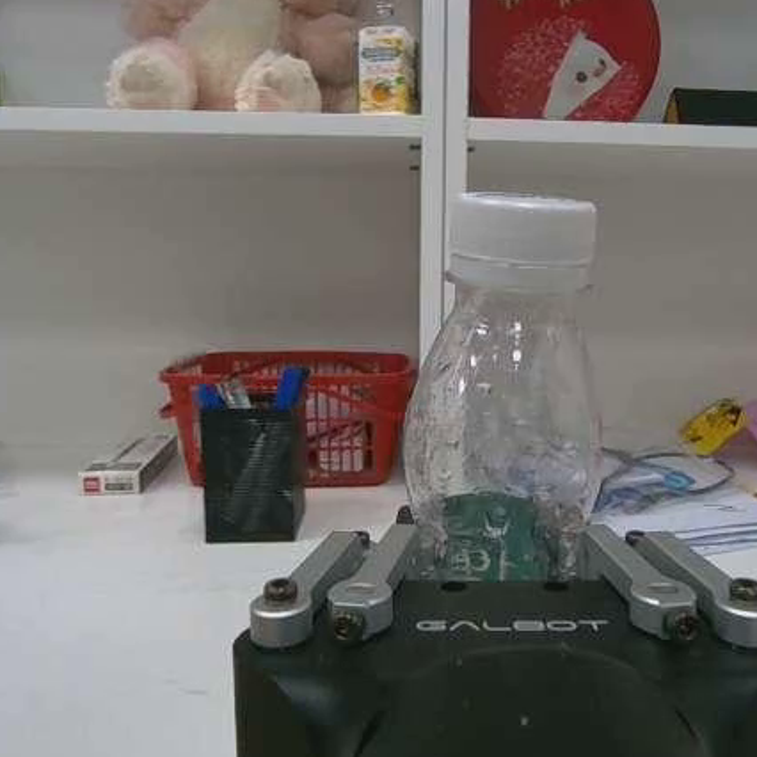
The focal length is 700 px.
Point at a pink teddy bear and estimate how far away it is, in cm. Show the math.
Pixel: (258, 36)
Edge pixels: (127, 20), (354, 20)
Apparent size = 354 - 127 = 227 px
Real size ≈ 21.5 cm
Depth = focal length × real size / apparent size = 700 × 21.5 / 227 = 66.3 cm
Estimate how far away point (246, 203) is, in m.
0.766
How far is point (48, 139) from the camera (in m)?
0.574
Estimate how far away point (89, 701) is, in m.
0.339
